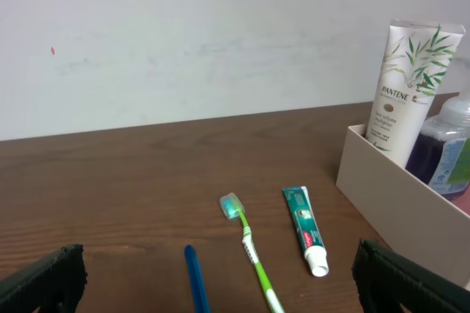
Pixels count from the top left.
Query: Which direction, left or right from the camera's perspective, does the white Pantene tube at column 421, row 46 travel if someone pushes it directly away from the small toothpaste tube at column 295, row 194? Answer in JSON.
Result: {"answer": "right"}
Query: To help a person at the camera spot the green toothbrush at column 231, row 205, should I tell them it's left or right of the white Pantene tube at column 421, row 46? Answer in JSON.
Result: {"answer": "left"}
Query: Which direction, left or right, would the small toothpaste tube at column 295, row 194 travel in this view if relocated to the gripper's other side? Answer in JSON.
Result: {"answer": "left"}
